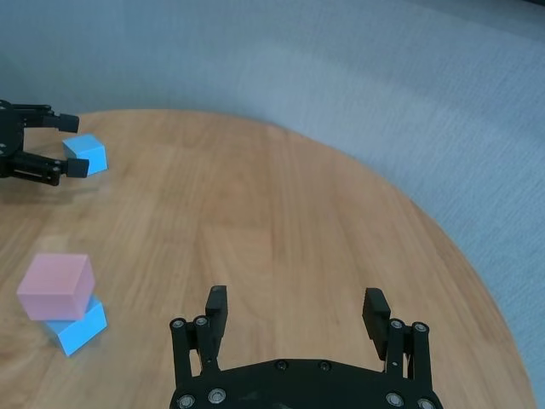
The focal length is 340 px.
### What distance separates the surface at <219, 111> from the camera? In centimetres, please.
58.0

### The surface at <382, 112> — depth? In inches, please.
18.2

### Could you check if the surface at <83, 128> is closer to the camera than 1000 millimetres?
yes

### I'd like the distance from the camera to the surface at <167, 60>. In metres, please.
0.574

